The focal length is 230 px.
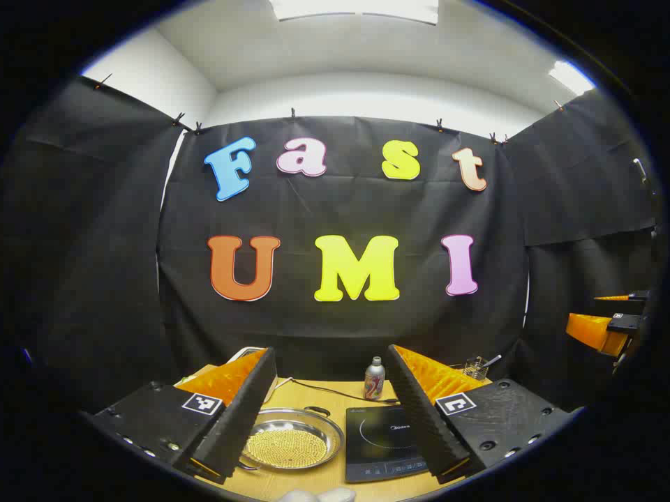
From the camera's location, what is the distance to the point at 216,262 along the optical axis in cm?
85.3

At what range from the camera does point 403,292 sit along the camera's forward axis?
0.848m

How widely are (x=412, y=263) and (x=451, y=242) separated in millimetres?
205

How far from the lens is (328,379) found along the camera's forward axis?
77.9 cm

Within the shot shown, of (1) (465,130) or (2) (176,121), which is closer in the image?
(2) (176,121)

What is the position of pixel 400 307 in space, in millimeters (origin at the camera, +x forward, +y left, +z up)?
(838, -263, -258)

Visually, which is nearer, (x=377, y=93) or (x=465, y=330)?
(x=465, y=330)

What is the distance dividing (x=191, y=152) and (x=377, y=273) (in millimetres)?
1175

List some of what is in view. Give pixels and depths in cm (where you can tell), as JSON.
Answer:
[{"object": "wire holder", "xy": [477, 366]}, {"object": "wooden table", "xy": [318, 482]}, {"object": "black induction cooktop", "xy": [383, 440]}, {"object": "small bottle", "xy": [374, 378], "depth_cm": 52.9}, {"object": "shallow steel pot", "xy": [289, 437]}, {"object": "dark loop handle", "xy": [315, 408], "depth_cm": 48.7}]

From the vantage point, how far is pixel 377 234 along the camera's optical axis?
88.3cm

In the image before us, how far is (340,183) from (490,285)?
824mm

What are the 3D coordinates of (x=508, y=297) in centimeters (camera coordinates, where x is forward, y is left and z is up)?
(76.7, -78.4, -23.4)

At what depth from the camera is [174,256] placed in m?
0.848

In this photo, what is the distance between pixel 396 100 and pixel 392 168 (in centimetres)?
61.8

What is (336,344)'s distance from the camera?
2.645ft

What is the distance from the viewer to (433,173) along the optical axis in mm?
911

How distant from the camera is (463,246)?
85.3cm
